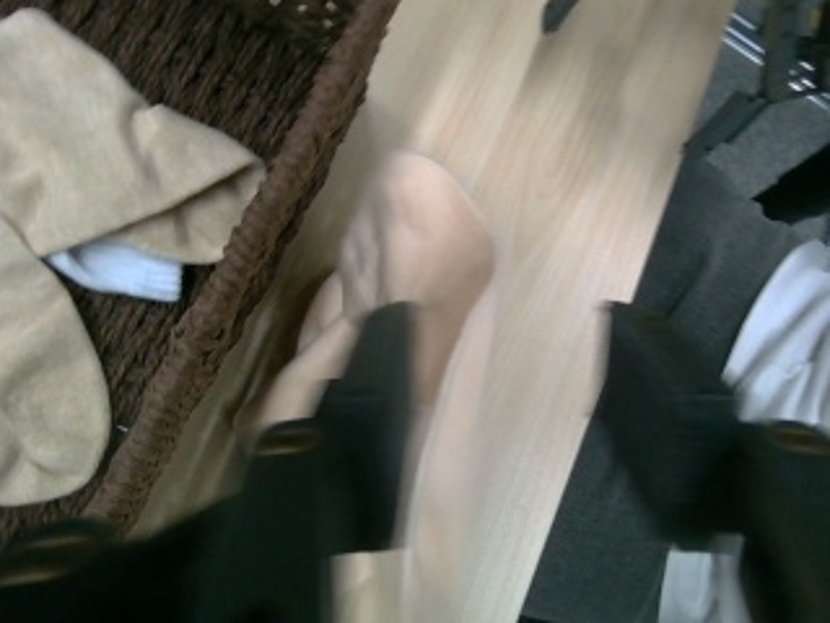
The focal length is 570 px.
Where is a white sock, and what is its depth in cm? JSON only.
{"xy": [105, 266], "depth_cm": 22.0}
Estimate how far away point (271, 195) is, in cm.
14.5
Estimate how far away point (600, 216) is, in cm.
31.3
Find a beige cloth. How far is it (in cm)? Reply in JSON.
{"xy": [50, 164], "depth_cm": 21.1}
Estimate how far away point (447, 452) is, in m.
0.272
